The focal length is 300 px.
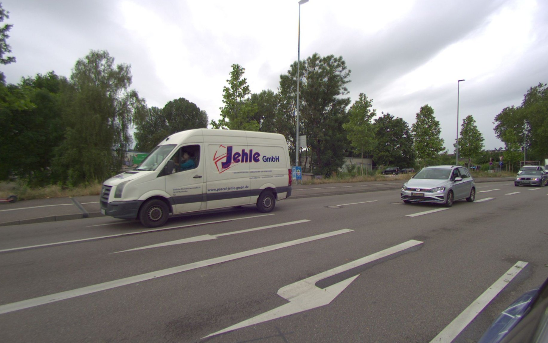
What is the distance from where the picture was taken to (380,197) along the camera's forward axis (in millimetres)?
14739

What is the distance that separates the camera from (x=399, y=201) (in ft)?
42.1

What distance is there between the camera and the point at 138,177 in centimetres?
733

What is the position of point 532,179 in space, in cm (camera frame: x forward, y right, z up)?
(2404, 2092, -59)

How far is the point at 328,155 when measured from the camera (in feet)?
131

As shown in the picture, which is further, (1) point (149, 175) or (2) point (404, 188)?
(2) point (404, 188)

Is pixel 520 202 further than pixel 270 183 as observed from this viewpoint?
Yes

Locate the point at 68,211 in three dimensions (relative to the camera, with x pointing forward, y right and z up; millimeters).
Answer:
(8875, -6155, -1153)

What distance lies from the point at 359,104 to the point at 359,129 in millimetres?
2460

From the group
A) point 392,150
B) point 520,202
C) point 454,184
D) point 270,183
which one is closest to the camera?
point 270,183

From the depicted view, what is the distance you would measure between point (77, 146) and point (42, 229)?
33.0 m

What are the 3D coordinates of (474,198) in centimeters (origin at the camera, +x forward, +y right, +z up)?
(1291, 871, -114)

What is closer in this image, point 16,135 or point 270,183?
point 270,183

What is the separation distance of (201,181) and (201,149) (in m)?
1.06

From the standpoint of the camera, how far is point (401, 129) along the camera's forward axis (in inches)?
3035

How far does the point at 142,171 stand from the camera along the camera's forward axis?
25.5 ft

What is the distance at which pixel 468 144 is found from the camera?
4238cm

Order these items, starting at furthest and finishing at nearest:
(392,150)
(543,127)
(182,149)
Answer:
(392,150) > (543,127) > (182,149)

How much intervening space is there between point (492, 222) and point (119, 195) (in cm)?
952

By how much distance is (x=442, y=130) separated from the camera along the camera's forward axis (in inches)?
1351

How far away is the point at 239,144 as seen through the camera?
30.1 ft

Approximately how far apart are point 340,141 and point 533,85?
47823 millimetres

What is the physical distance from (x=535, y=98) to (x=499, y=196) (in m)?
60.6
